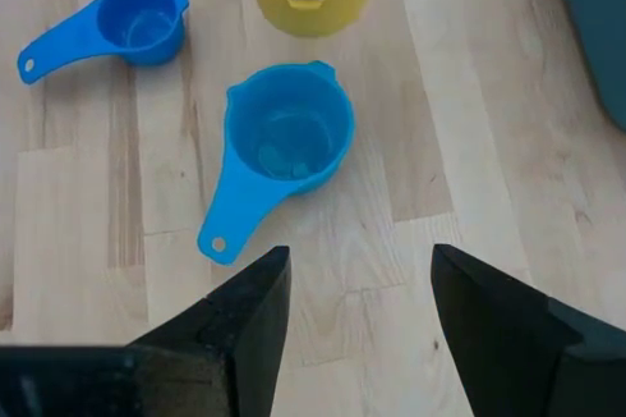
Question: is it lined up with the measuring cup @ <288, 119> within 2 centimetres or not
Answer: No.

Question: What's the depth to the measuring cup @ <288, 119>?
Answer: 32.6 centimetres.

